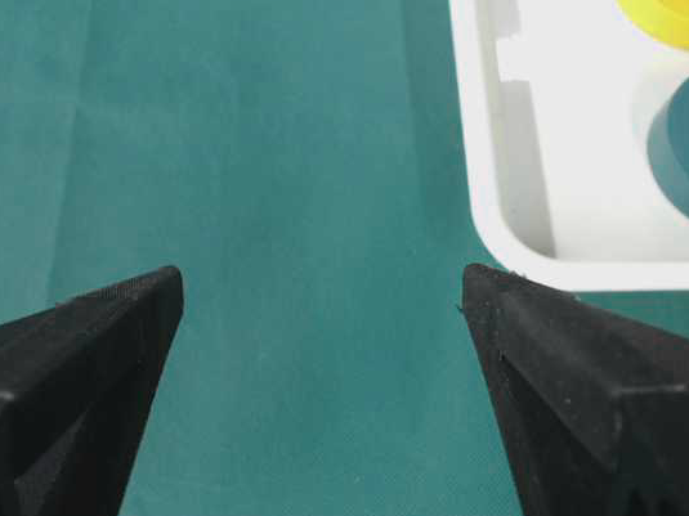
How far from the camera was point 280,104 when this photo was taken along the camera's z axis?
349mm

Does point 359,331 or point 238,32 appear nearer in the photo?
point 359,331

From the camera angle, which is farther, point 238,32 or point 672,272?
point 238,32

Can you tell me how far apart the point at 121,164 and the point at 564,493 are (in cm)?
25.7

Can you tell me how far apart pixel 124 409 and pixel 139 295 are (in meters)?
0.02

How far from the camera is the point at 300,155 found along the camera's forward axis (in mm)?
340

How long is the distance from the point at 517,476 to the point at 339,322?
18.7 centimetres

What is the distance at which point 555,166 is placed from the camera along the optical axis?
345mm

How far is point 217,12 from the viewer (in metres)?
0.36

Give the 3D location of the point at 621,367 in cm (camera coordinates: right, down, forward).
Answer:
(3.2, 1.3, 9.8)

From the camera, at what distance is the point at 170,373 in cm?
30.2

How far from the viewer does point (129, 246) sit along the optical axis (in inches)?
12.61

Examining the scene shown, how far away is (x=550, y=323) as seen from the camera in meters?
0.12

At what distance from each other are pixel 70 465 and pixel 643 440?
80 mm

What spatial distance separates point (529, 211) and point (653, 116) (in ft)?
0.24

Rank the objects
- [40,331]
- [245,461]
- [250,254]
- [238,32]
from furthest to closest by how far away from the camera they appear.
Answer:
1. [238,32]
2. [250,254]
3. [245,461]
4. [40,331]

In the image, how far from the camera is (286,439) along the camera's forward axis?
0.971 ft

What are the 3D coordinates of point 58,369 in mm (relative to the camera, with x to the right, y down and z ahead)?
(-34, 13, 100)

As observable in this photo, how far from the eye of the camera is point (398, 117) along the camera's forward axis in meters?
0.35

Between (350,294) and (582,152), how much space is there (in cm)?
11.6

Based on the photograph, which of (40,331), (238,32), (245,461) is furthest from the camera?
(238,32)

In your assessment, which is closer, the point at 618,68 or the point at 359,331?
the point at 359,331

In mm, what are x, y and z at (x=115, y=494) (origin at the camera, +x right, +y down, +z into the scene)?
(-34, 35, 123)
